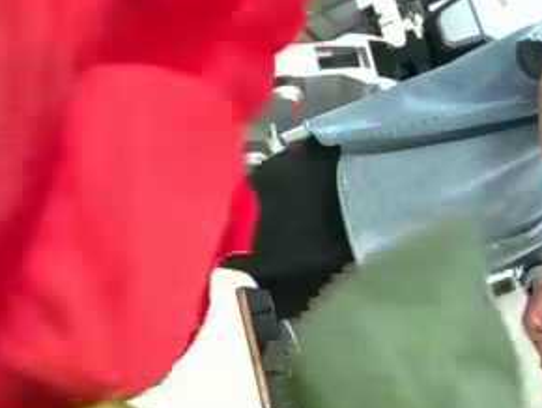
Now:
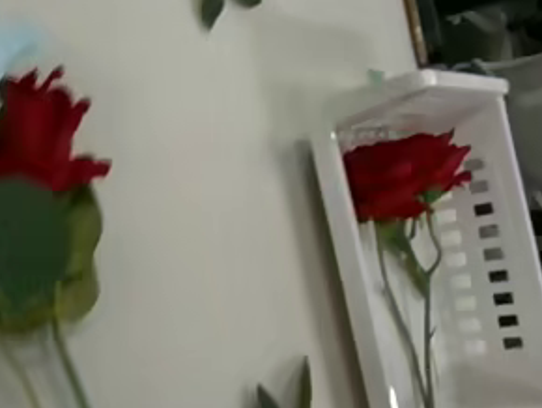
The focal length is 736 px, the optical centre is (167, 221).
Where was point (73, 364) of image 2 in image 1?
out of view
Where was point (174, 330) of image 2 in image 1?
out of view
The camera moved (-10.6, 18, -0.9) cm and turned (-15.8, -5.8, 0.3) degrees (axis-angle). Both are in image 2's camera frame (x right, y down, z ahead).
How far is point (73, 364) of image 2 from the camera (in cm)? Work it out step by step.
Match in image 1: out of view, so can't triangulate
Depth by eye ≈ 42.2 cm
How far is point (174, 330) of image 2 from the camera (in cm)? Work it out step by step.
Match in image 1: out of view, so can't triangulate
Depth by eye ≈ 49.3 cm
